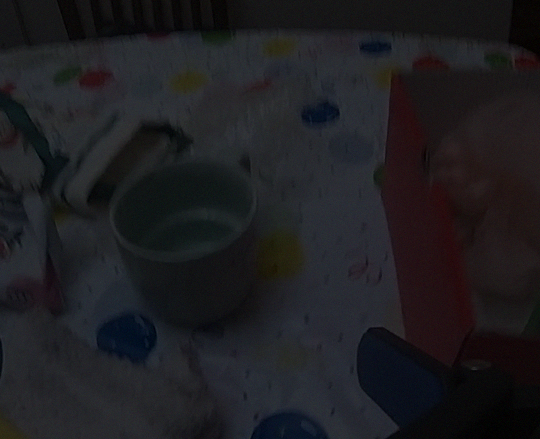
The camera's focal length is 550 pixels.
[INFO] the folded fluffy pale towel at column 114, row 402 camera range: 28 centimetres.
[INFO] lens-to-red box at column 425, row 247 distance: 28 centimetres.
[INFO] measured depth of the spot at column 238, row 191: 34 centimetres.
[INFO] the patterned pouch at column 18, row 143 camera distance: 43 centimetres.
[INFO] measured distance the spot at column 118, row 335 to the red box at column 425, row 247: 19 centimetres.
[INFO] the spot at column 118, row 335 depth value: 33 centimetres.
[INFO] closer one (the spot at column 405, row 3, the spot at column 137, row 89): The spot at column 137, row 89.
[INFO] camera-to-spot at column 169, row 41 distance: 65 centimetres.
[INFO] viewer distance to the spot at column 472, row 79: 35 centimetres.
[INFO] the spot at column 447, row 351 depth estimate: 23 centimetres.
